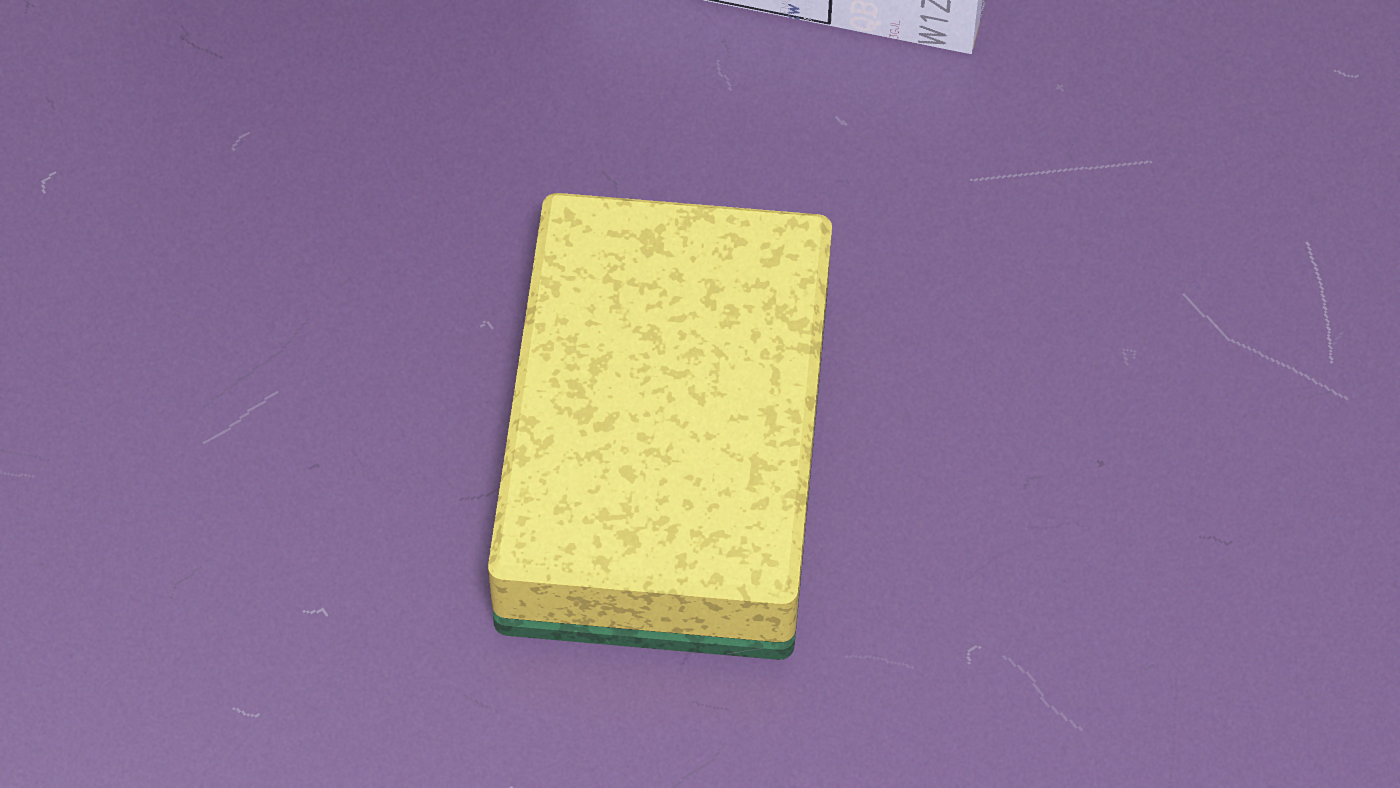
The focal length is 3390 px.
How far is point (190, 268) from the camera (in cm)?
68.8
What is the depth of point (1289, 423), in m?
0.669
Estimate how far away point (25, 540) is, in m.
0.653
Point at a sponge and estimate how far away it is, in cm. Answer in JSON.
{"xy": [662, 427], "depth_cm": 63.9}
